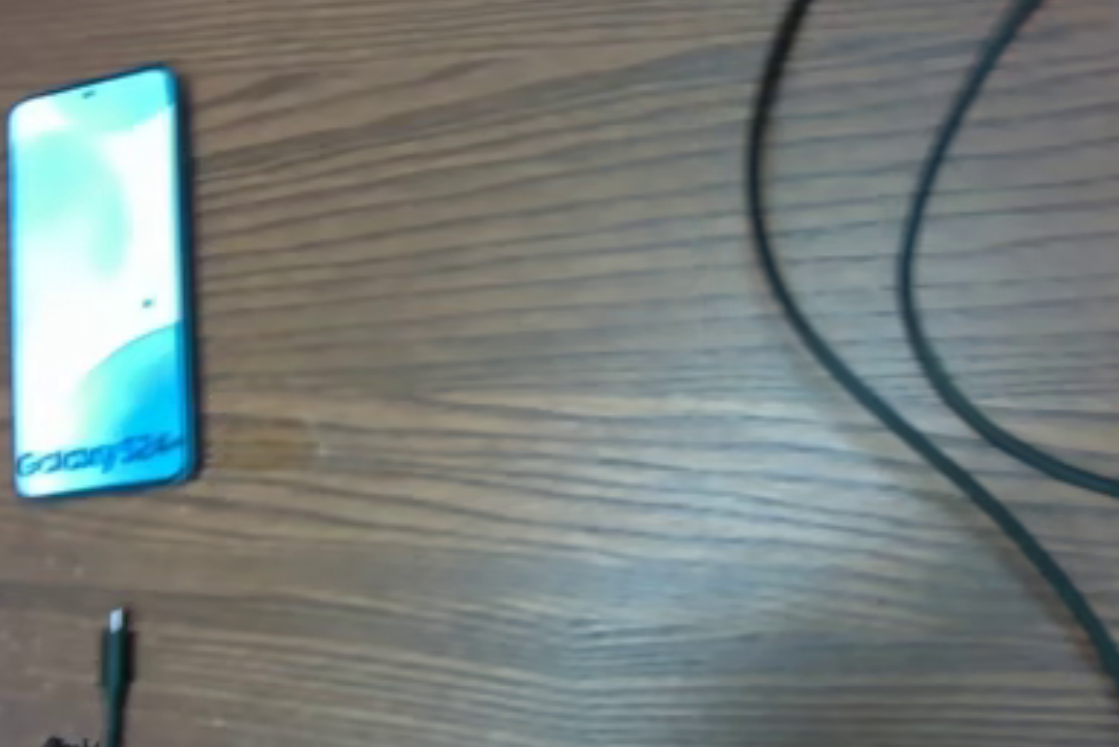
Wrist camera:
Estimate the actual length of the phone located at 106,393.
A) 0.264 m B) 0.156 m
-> B
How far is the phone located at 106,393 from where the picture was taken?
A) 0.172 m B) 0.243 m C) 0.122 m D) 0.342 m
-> D
